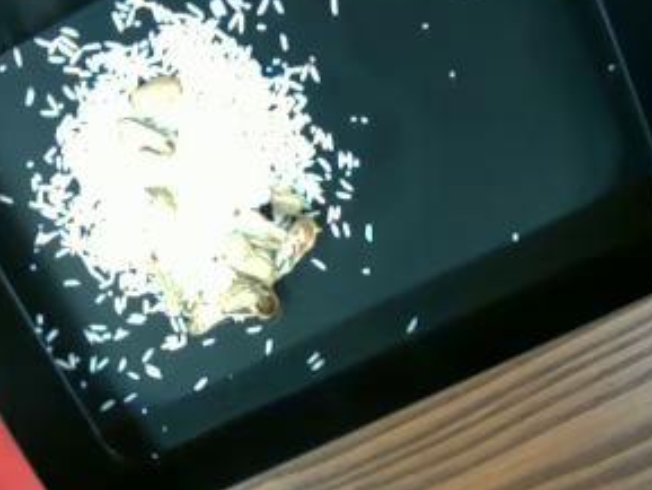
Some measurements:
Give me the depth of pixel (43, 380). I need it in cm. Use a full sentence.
Along the camera's viewing axis, pixel (43, 380) is 28.1 cm out.

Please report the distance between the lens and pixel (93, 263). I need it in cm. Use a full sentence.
The camera depth at pixel (93, 263) is 28.1 cm.

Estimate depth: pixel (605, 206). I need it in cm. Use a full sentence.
The depth of pixel (605, 206) is 28.5 cm.

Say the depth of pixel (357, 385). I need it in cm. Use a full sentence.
The range from the camera to pixel (357, 385) is 28.5 cm.

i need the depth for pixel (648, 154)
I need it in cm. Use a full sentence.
From where the picture was taken, pixel (648, 154) is about 28.2 cm away.

